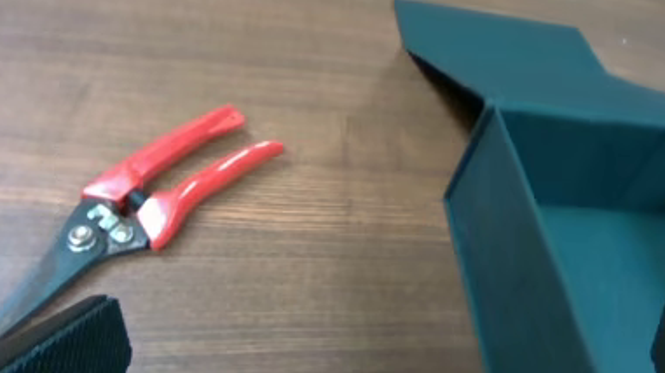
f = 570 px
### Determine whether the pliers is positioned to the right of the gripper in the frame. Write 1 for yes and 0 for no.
0

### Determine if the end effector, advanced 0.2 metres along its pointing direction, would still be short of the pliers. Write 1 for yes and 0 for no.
0

